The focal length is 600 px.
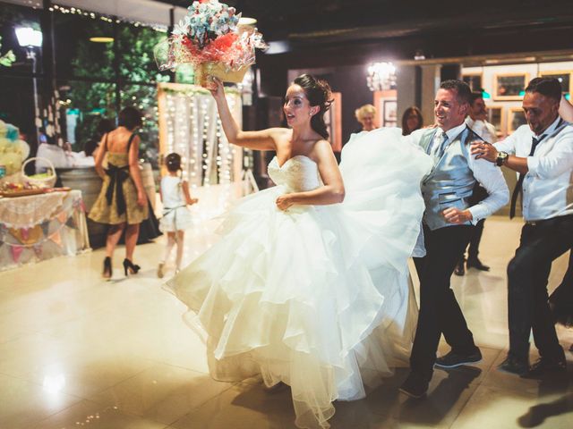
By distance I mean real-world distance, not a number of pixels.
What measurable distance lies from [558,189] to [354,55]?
22.5 feet

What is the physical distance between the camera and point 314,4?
9.79m

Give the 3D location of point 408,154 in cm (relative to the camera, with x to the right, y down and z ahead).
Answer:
(67, -33, 327)

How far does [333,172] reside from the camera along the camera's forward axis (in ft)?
10.1

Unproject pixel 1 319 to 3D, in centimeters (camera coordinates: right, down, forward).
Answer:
(-223, 82, 469)

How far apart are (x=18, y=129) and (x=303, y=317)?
5.90 metres

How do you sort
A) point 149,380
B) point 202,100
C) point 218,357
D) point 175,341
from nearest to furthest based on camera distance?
1. point 218,357
2. point 149,380
3. point 175,341
4. point 202,100

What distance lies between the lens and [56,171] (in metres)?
7.51

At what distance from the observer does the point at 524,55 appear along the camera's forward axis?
8.60 m

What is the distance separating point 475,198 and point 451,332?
0.84 meters

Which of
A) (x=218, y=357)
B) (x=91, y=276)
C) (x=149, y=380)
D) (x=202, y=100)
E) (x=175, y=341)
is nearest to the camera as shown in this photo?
(x=218, y=357)

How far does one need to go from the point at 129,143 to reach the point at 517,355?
161 inches

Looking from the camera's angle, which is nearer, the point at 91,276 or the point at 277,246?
the point at 277,246

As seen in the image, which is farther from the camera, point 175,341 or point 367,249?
point 175,341

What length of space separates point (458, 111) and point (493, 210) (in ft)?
1.83

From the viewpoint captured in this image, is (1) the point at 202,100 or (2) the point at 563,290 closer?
(2) the point at 563,290

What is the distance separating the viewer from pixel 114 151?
19.4ft

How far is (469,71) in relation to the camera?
11375 mm

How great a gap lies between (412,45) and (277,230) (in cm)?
698

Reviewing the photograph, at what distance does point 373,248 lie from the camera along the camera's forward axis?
3.12m

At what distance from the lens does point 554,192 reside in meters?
3.37

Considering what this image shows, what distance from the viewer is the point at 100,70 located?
924 cm

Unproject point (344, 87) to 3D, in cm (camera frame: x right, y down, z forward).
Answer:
(139, -307, 1444)
